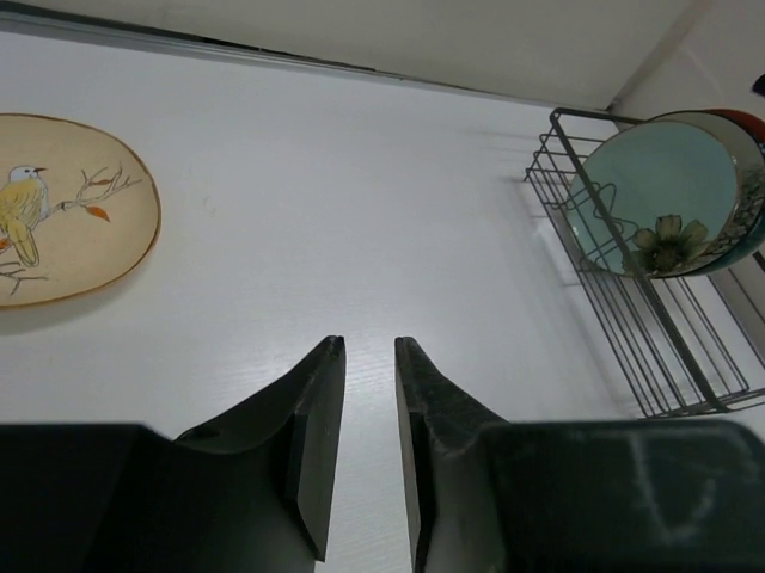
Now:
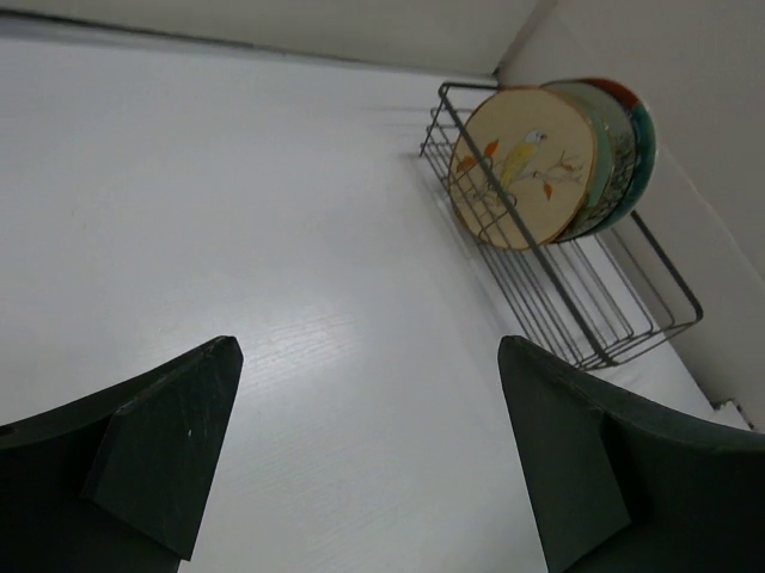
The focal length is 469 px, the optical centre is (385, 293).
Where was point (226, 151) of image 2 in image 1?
[341, 163]
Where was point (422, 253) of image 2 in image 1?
[519, 276]
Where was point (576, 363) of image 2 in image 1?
[679, 408]
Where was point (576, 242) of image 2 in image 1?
[685, 280]
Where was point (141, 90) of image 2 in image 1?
[274, 105]
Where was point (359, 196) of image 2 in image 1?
[460, 214]
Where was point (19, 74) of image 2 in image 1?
[181, 89]
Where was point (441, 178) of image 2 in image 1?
[545, 204]
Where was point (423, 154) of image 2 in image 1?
[528, 179]
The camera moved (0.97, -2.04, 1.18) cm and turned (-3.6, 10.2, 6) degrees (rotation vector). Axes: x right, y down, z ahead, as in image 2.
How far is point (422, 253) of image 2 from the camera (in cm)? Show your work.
Same point in image 1: (519, 276)
Lens distortion: small
With the camera's turn undone = (519, 276) rotated by (3.6, -10.2, -6) degrees = (429, 238)
Disparity in y = 238 - 253 = -15 px
Pixels from centre = 238 - 293 = -55 px
Depth = (focal length * move down - pixels from centre * move ahead) / disparity = (469 * (-2.04) - (-55) * 1.18) / (-15) = (-956.76 - (-64.9)) / (-15) = -891.86 / (-15) = 59.5 cm
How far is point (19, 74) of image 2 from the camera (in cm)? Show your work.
Same point in image 1: (181, 89)
Lens distortion: small
With the camera's turn undone = (181, 89) rotated by (3.6, -10.2, -6) degrees = (38, 59)
Disparity in x = 38 - 19 = 19 px
Pixels from centre = 38 - 385 = -347 px
Depth = (focal length * move right - pixels from centre * move ahead) / disparity = (469 * 0.97 - (-347) * 1.18) / 19 = (454.93 - (-409.46)) / 19 = 864.39 / 19 = 45.5 cm
